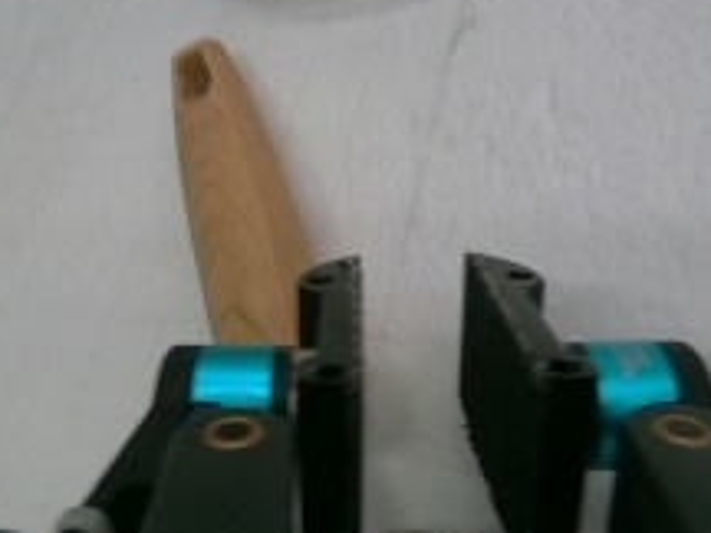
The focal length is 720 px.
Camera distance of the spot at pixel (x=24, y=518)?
Approx. 161 millimetres.
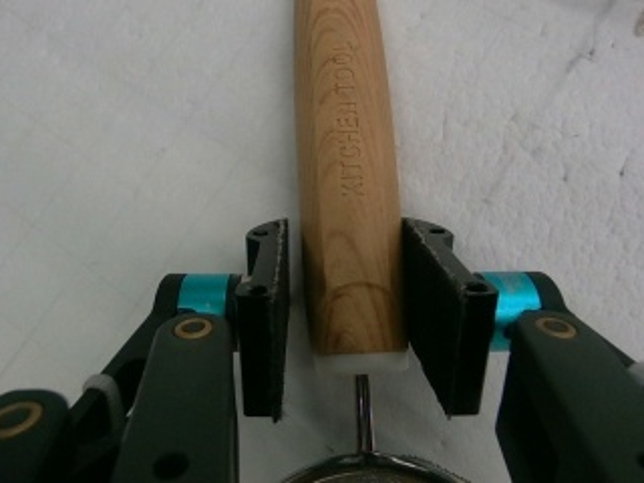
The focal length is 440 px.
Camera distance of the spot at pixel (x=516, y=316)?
Approx. 74 millimetres.
